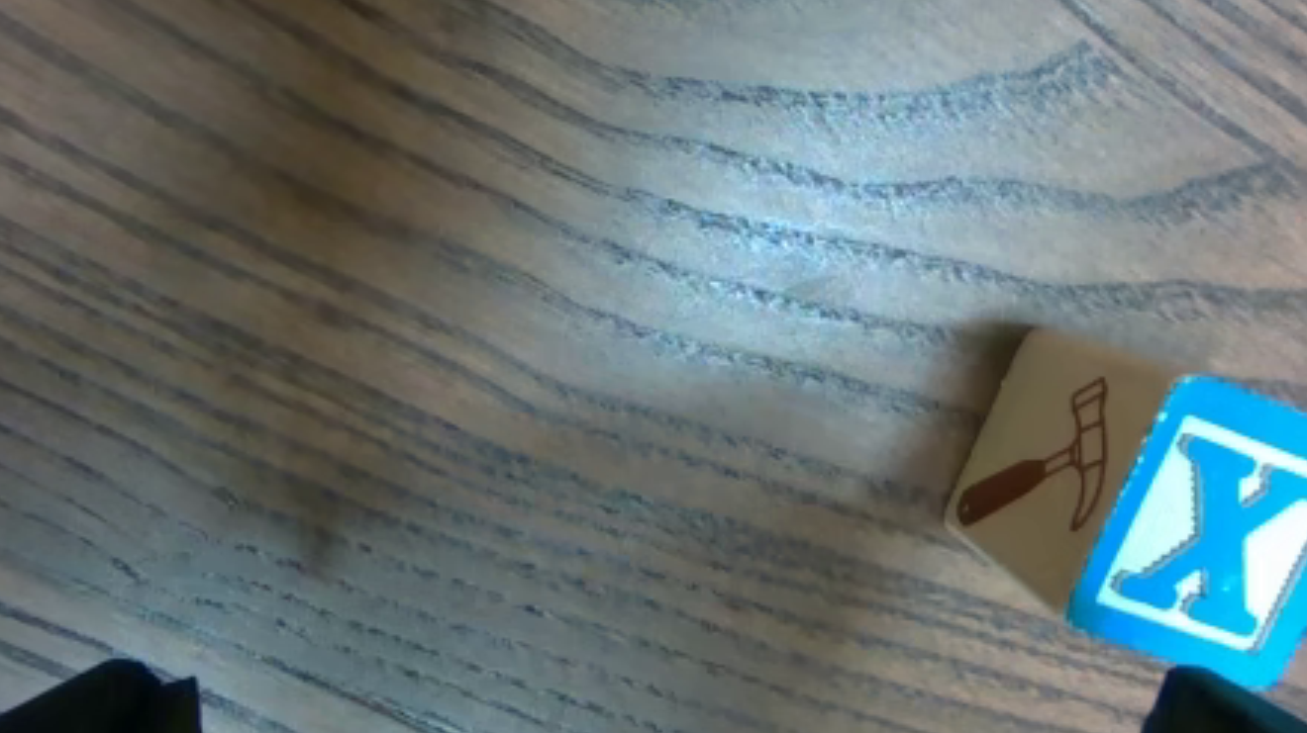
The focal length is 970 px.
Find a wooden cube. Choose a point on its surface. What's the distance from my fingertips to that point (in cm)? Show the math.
Where the fingertips would meet: at (623, 720), depth ≈ 9.5 cm
Wooden cube: at (1168, 500), depth ≈ 10.5 cm
Forward = object depth - fingertip depth = 10.5 - 9.5 = 1.0 cm
Right of the fingertips ≈ 5.9 cm
Down from the fingertips ≈ -2.1 cm
Straight-line distance = sqrt(forward^2 + right^2 + down^2) = sqrt(1.0^2 + 5.9^2 + (-2.1)^2) = 6.3 cm
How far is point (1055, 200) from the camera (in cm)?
12.8
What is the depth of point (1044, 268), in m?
0.130
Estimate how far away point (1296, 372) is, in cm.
13.8
